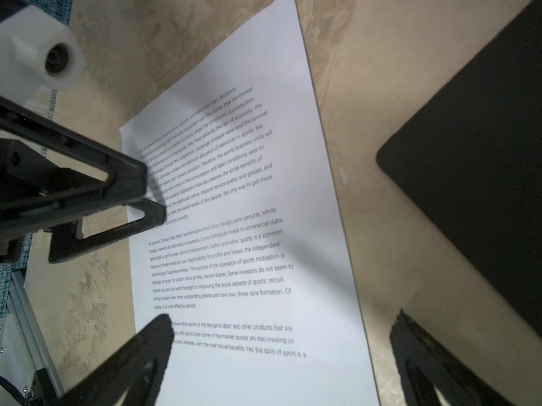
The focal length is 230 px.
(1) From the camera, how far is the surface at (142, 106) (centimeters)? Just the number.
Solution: 22.8
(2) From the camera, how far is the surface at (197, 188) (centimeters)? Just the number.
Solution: 18.1
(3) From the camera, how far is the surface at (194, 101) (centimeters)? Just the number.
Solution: 18.5
